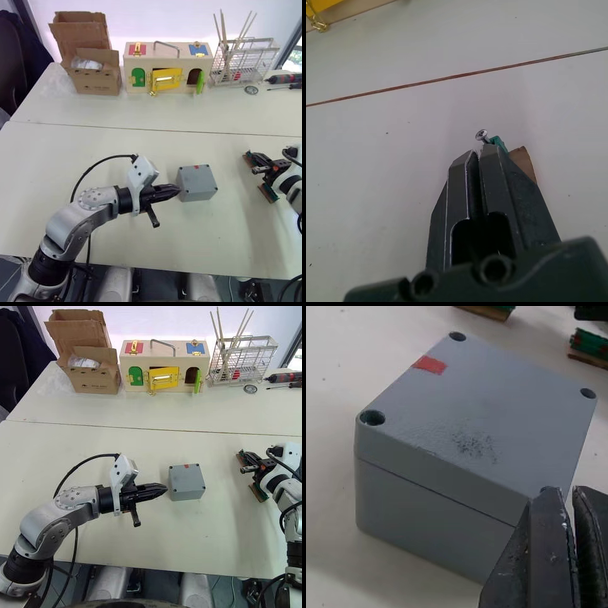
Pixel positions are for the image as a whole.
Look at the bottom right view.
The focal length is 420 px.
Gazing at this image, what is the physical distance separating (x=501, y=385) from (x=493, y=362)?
0.02 metres

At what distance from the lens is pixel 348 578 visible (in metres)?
0.15

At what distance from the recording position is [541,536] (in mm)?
71

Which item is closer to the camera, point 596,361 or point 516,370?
point 516,370

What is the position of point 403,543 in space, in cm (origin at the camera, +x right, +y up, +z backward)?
(-2.0, -3.3, -16.5)

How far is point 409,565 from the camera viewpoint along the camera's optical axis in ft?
0.53

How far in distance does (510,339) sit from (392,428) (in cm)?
19.6

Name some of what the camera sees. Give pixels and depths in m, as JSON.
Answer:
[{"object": "lid", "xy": [486, 404], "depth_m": 0.156}]

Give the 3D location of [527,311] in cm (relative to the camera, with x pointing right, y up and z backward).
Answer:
(5.9, 12.2, -34.6)

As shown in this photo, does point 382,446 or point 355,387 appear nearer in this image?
point 382,446

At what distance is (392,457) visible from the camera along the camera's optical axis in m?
0.14

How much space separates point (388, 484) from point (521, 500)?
0.155 ft

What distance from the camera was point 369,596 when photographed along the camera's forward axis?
0.498 ft

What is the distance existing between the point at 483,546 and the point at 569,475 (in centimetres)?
4.0

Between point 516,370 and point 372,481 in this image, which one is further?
point 516,370

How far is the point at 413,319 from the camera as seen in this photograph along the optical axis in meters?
0.29

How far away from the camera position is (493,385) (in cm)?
16.6

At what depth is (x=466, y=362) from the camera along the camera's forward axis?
0.573 ft
